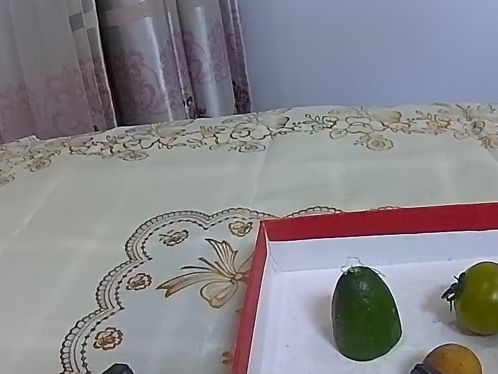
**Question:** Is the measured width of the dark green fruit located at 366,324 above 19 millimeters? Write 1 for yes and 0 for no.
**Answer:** 1

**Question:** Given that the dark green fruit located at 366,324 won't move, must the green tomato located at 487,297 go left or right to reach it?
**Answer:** left

